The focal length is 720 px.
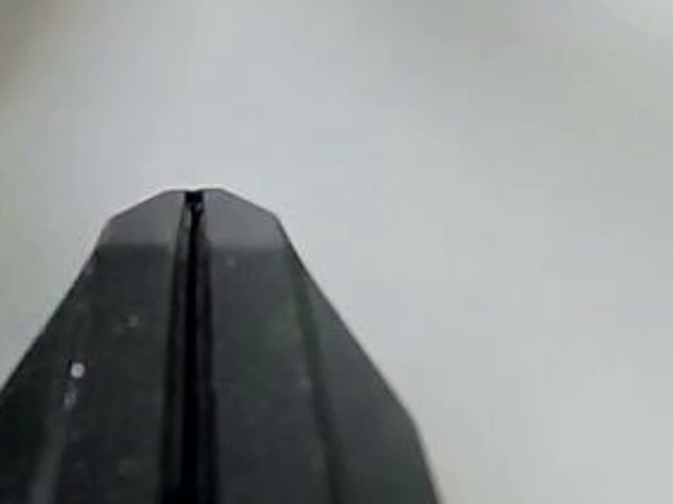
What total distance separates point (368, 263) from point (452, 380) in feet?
0.059

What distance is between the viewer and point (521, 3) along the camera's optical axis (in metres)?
0.133

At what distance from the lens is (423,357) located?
0.097m

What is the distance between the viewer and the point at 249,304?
0.074m

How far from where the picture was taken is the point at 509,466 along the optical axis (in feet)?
0.311

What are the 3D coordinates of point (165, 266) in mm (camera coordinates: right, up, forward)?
(-19, -2, 80)

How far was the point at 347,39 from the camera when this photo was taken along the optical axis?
118 millimetres

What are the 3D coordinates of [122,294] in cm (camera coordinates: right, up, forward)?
(-2.3, -0.5, 7.5)

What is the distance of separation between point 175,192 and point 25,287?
0.023m

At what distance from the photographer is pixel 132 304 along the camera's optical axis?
0.074 metres

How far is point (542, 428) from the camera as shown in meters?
0.099

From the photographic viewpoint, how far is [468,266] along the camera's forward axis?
106 millimetres

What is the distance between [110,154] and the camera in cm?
9.6

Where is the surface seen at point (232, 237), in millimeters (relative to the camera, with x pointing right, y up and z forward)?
(-12, 2, 86)

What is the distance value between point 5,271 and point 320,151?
48 millimetres

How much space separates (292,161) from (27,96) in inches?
1.54
